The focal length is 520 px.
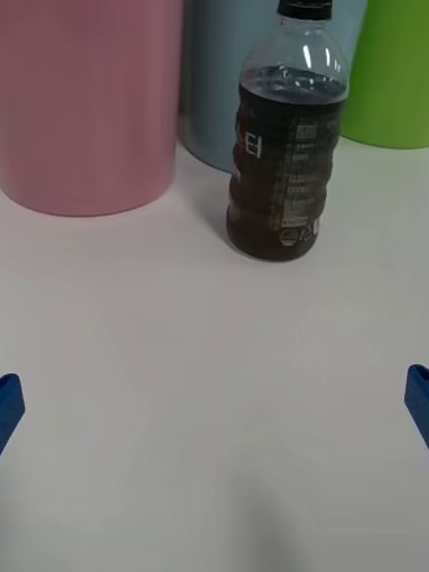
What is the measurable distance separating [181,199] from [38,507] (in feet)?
0.895

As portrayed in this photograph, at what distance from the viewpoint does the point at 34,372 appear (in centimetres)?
27.9

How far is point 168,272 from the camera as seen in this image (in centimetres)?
35.6

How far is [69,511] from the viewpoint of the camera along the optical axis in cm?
22.1

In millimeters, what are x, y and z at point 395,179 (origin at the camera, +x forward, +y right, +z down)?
(485, 174, -103)

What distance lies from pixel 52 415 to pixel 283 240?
0.187 m

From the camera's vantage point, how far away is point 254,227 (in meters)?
0.355

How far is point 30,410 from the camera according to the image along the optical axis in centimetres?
26.0

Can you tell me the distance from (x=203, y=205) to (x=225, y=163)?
0.065 metres

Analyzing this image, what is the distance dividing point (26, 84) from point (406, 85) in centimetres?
35.9

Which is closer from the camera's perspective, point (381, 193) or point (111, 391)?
point (111, 391)

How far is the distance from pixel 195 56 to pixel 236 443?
12.93 inches

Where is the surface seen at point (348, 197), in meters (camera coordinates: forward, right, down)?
(0.453, 0.120, -0.079)

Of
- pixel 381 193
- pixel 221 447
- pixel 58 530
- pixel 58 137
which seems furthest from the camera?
pixel 381 193

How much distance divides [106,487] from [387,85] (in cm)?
44.8

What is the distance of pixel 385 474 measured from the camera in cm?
24.2

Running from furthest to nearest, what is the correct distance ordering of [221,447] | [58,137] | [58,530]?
[58,137]
[221,447]
[58,530]

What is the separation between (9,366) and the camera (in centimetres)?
28.2

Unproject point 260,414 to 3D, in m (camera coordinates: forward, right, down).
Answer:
(0.264, 0.023, 0.064)

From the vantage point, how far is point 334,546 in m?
0.216

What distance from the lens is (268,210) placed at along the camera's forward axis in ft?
1.123

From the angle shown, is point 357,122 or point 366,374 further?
point 357,122

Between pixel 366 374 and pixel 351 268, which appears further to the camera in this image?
pixel 351 268
